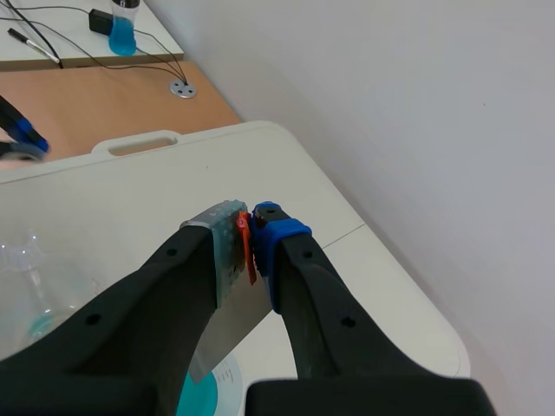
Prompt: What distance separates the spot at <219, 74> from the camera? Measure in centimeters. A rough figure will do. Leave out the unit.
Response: 95

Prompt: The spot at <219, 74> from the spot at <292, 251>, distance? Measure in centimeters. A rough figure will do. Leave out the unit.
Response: 95

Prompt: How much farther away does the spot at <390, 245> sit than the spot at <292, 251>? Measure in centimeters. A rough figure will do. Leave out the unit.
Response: 64

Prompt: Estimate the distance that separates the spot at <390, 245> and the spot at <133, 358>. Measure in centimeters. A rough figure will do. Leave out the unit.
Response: 72

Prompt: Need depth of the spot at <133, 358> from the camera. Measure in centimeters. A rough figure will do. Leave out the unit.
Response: 7

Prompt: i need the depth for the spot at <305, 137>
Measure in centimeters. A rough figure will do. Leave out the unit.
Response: 80

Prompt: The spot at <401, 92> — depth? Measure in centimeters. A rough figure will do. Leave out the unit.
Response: 60

